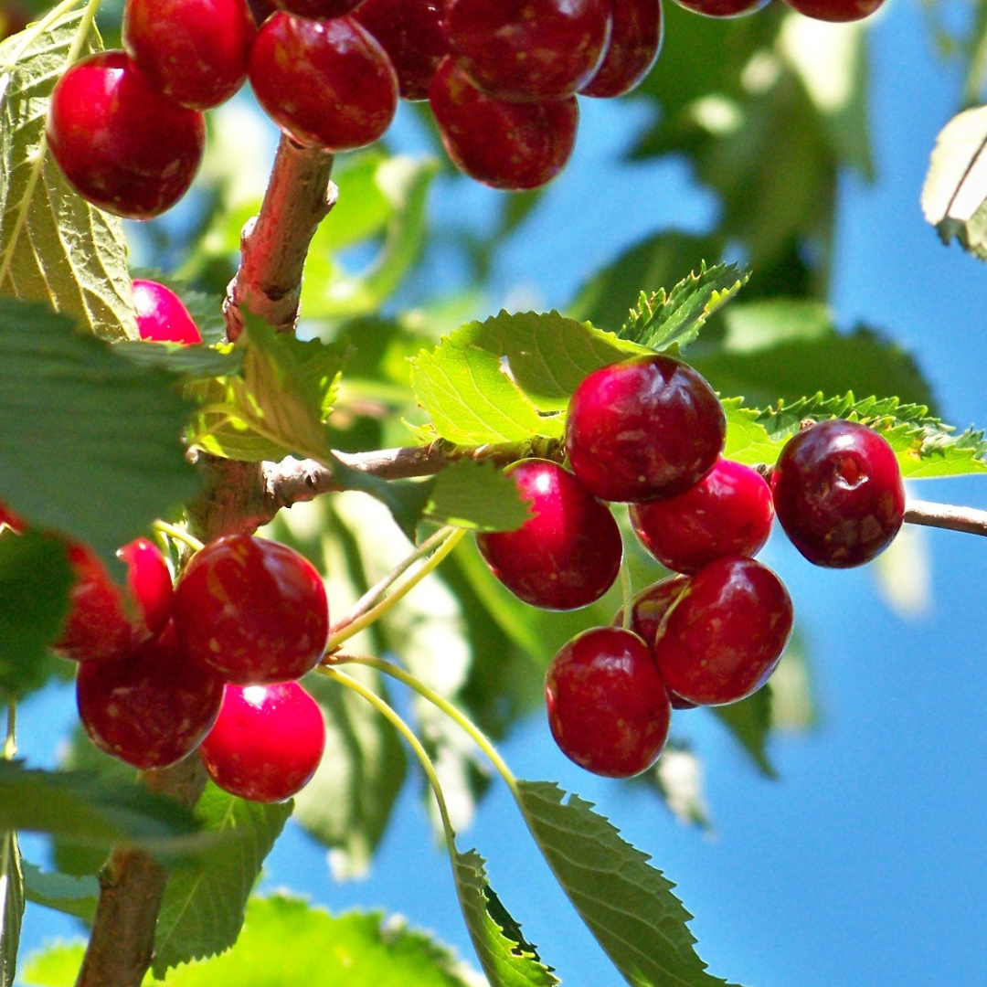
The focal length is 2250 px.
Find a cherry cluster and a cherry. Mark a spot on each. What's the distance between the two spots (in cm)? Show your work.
Cherry cluster: pixel (690, 538), depth ≈ 34.8 cm
Cherry: pixel (122, 138), depth ≈ 31.7 cm
Offset across the image ≈ 10.1 cm
Depth offset = 34.8 − 31.7 = 3.1 cm
Straight-line distance = √(offset across the image² + depth offset²) = √(10.1² + 3.1²) = 10.6 cm
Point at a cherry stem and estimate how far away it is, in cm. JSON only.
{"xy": [396, 591], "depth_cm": 36.8}
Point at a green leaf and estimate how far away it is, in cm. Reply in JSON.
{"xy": [509, 375], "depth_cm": 34.7}
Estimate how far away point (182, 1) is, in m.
0.304
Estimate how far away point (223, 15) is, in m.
0.309
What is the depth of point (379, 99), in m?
0.307
